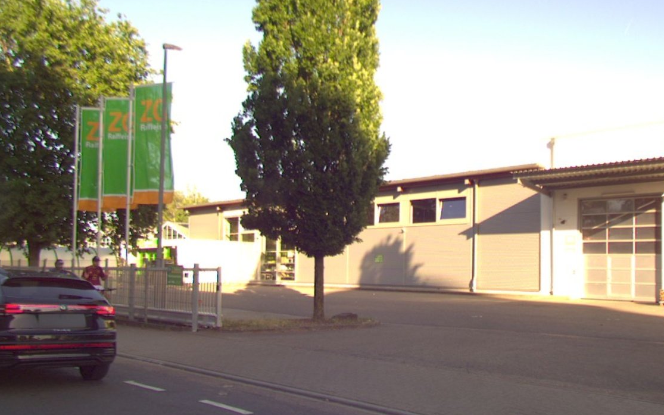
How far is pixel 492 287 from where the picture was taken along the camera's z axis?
3171cm

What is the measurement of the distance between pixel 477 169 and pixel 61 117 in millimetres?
20052

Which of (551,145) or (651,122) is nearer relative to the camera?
(651,122)

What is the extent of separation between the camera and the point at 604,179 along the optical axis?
27317mm

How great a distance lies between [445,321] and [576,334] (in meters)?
4.98

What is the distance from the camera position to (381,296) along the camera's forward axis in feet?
96.5

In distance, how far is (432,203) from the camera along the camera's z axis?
3869 cm

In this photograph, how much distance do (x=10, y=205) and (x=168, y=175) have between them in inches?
321

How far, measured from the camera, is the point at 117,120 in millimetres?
20222

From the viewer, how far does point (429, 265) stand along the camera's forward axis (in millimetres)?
35078

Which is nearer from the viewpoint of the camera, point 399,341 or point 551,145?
point 399,341

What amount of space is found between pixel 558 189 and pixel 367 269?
45.8 ft

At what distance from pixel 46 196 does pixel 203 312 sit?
1171 cm

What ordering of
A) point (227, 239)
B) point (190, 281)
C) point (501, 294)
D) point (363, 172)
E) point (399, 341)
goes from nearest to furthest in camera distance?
1. point (399, 341)
2. point (190, 281)
3. point (363, 172)
4. point (501, 294)
5. point (227, 239)

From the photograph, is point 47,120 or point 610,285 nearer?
point 47,120

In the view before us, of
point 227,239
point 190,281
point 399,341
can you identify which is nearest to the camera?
point 399,341

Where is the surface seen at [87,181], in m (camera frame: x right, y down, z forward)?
(-8.42, -0.84, 21.70)

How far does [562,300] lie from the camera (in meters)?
25.2

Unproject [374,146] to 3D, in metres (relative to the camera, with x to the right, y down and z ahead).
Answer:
(1.36, -1.80, 18.33)

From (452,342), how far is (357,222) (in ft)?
18.5

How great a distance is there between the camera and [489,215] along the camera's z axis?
32318 mm

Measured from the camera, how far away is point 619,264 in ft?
88.7

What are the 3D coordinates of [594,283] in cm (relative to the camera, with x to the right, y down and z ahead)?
(1285, 358, 2784)
